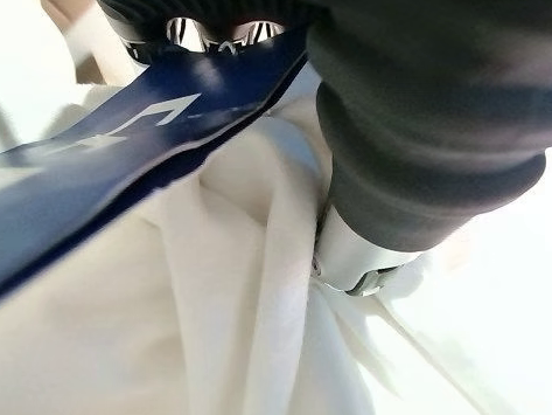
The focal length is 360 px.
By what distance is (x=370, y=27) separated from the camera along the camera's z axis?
7.0 centimetres

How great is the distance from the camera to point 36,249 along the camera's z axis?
0.085 meters

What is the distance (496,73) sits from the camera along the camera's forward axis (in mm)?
64

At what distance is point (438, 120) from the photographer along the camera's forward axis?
0.072 m

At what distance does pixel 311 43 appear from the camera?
83 mm

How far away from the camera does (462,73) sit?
2.59 inches

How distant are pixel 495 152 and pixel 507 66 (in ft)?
0.064

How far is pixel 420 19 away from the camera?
6.3 centimetres

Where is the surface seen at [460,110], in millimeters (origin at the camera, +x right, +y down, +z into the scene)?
(34, -18, 70)

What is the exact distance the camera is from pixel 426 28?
63 mm

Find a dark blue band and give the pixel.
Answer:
[48,196]

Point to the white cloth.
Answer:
(222,382)

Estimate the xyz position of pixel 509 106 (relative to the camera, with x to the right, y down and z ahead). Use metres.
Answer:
(0.042, -0.018, 0.069)
